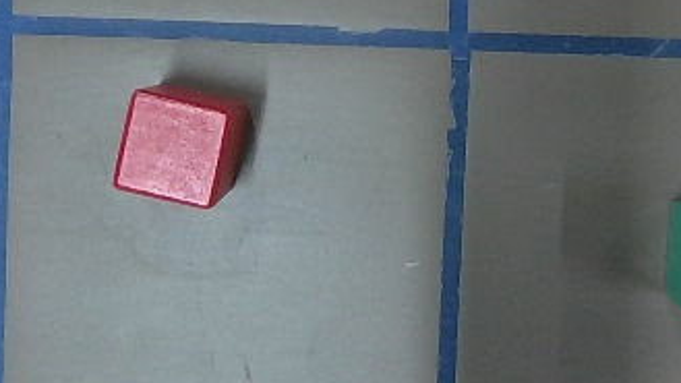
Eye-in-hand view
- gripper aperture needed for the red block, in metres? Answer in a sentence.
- My estimate is 0.059 metres.
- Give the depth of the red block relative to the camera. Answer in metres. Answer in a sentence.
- It's about 0.449 metres away.
